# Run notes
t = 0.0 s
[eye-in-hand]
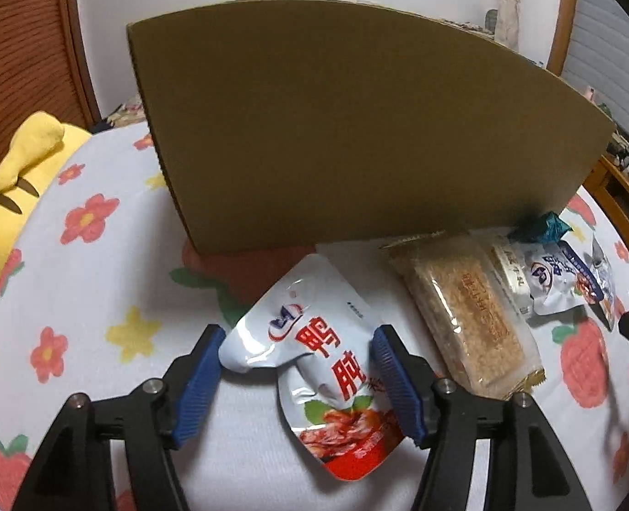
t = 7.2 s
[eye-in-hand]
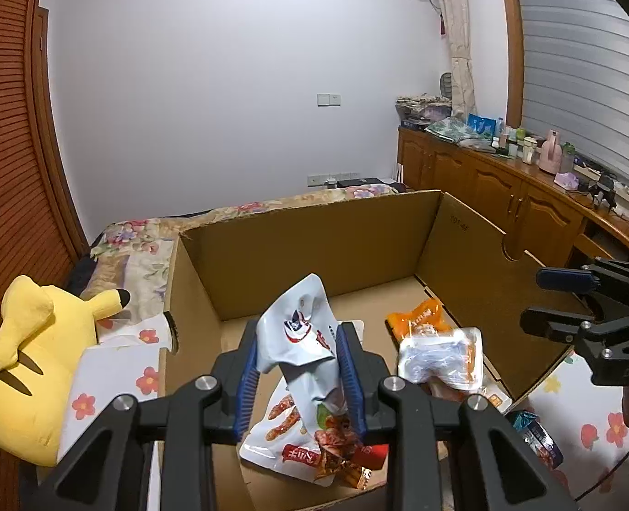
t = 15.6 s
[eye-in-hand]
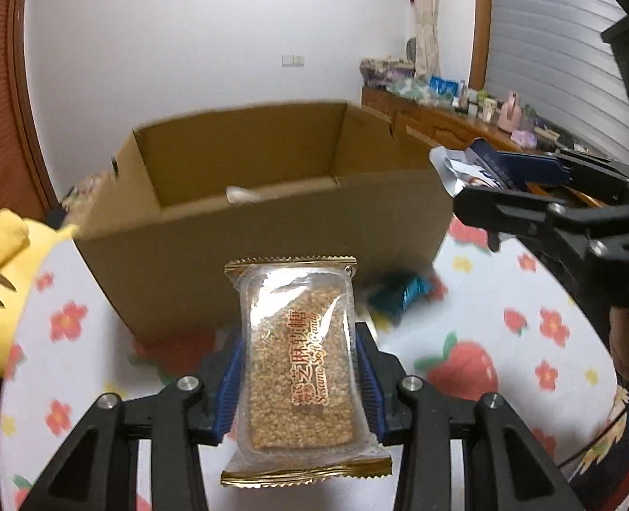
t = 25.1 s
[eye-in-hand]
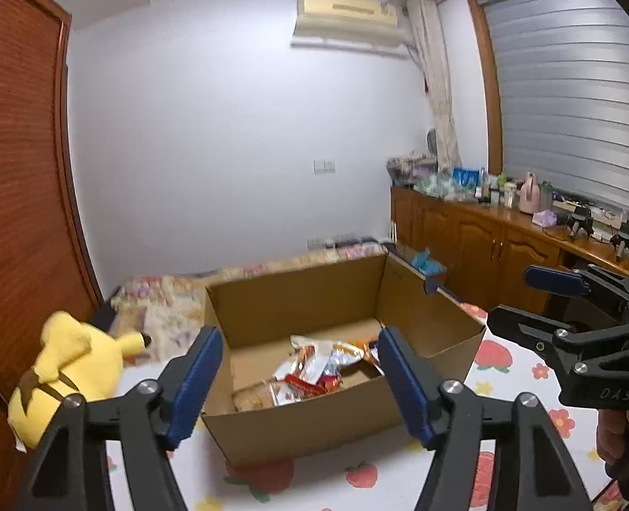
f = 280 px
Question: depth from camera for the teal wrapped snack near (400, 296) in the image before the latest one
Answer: 0.241 metres, roughly.

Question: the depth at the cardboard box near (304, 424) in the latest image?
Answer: That's 0.224 metres.

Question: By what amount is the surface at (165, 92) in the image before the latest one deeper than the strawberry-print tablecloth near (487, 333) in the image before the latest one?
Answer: Around 1.219 metres, I think.

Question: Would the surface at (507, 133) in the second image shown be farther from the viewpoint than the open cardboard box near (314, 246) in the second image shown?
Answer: Yes.

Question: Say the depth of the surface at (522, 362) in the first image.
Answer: About 0.103 metres from the camera.

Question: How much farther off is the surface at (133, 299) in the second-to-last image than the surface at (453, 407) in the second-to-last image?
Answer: Roughly 0.093 metres.

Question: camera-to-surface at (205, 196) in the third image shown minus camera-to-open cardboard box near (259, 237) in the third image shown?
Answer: It's 0.200 metres deeper.

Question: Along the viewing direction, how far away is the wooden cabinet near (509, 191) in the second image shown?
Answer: 1.171 metres from the camera.

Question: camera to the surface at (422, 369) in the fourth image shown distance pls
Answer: Around 0.088 metres.

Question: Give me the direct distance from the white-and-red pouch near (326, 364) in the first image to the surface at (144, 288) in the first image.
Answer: I'd say 0.104 metres.

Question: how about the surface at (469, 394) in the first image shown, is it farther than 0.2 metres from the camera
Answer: No.

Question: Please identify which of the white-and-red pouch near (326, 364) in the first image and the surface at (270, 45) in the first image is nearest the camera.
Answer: Going with the surface at (270, 45) in the first image.

